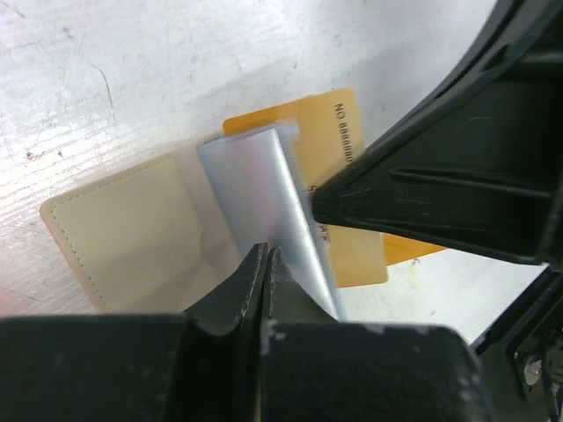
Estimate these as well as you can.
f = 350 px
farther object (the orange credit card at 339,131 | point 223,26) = point 223,26
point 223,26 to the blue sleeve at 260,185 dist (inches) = 4
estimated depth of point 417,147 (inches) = 5
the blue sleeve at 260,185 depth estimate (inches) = 6
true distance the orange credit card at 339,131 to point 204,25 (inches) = 4
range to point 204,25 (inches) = 7
